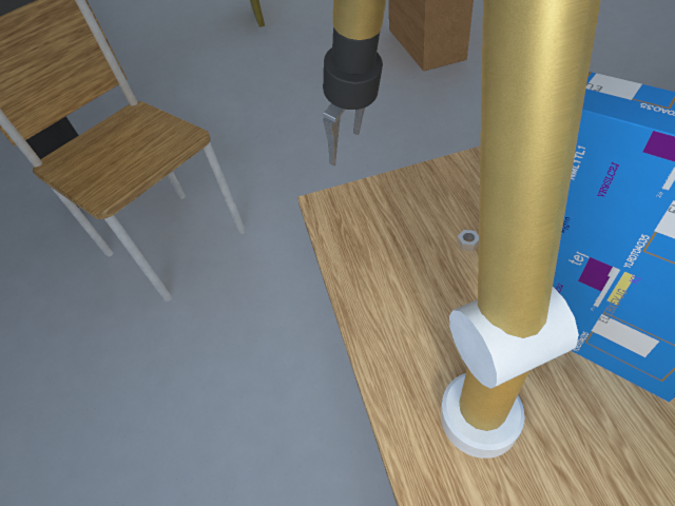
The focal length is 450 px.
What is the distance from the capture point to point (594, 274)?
0.41m

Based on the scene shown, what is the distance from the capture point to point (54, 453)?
1323mm

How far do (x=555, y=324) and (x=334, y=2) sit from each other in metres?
0.32

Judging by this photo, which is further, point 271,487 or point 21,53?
point 21,53

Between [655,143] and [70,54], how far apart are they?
5.239ft

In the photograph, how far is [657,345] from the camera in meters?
0.42

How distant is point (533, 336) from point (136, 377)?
1422 mm

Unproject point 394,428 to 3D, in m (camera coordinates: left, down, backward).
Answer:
(-0.061, 0.185, -0.479)

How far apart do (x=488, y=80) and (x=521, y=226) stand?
79 millimetres

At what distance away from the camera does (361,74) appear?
449 mm

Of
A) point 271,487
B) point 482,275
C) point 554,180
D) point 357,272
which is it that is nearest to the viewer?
point 554,180

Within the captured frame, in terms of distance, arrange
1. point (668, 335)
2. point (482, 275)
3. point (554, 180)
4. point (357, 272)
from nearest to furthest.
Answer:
point (554, 180) < point (482, 275) < point (668, 335) < point (357, 272)

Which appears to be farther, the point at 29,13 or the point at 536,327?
the point at 29,13

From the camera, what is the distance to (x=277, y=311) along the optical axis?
154.6cm

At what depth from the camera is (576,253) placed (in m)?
0.41

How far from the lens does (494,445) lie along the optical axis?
0.43 meters

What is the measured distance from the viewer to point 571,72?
0.626ft

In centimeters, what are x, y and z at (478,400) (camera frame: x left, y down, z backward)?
(-12.1, 12.6, -39.1)

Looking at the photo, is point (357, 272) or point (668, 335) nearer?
point (668, 335)

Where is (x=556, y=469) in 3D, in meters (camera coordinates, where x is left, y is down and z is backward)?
(-0.211, 0.209, -0.438)

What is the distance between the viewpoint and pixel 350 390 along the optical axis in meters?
1.34

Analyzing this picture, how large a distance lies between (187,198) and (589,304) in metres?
1.79

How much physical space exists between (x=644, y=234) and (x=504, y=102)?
23.0 cm
